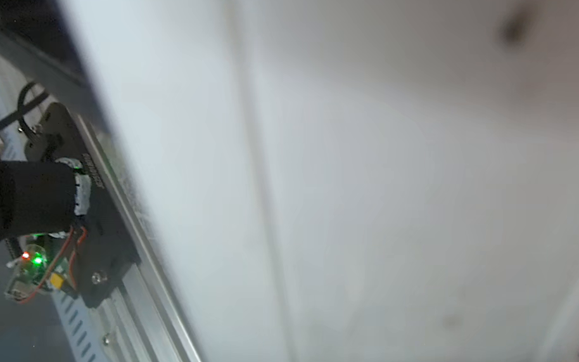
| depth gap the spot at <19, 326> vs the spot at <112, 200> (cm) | 8 |
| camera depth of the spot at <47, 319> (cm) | 50 |
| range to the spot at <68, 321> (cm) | 48 |
